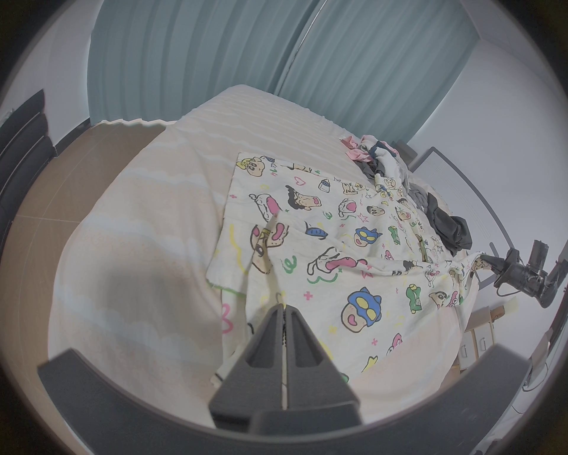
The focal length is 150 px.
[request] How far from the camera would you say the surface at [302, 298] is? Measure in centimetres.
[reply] 10.5
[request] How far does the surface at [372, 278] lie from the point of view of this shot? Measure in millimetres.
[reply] 144
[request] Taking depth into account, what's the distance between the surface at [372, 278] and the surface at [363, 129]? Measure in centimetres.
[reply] 173.6
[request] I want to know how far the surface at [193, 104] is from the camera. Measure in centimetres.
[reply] 89.5
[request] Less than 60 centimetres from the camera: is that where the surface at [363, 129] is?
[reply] no
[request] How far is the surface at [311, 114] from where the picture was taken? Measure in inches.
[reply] 33.2
